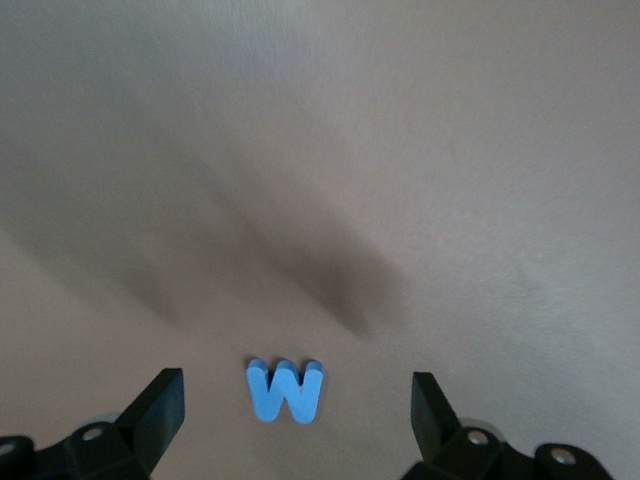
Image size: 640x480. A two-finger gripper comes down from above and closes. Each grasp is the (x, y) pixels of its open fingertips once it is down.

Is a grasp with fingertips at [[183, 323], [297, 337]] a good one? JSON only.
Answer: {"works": false, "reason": "misses"}

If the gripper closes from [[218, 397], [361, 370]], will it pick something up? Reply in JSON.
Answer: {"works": true}

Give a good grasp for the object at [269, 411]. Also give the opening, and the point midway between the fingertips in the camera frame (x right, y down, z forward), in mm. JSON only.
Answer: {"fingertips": [[230, 386], [342, 391]], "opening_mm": 59, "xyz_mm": [-20, 76, 202]}

